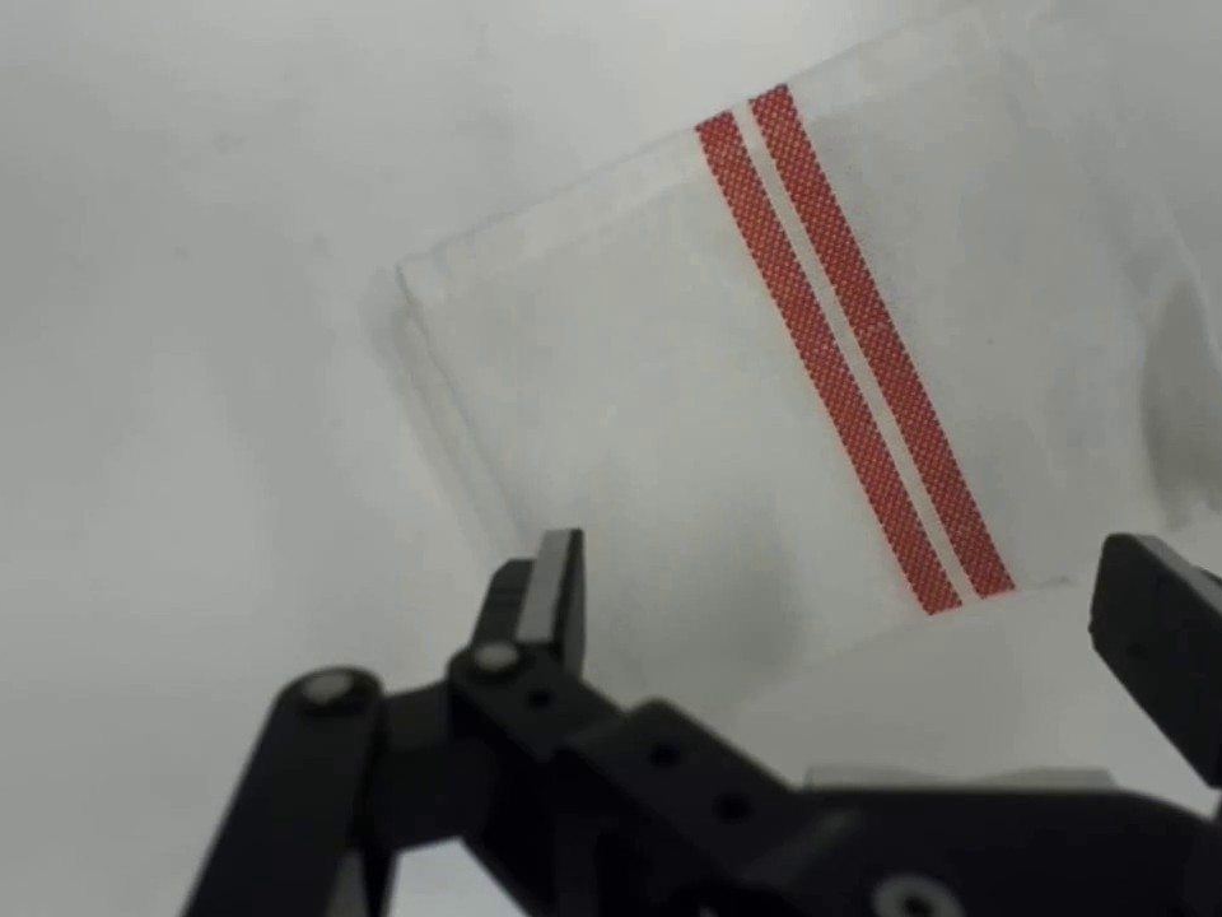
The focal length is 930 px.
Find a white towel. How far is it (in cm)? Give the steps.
Pixel: (826, 358)
Endpoints: (484, 535), (1170, 220)
Apparent size = sqrt((1170 - 484)^2 + (535 - 220)^2) = 755 px
Physical size: about 21.2 cm
Depth = focal length * physical size / apparent size = 930 * 21.2 / 755 = 26.1 cm
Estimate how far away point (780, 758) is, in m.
0.303
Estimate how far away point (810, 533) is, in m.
0.268
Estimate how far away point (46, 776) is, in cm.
34.8
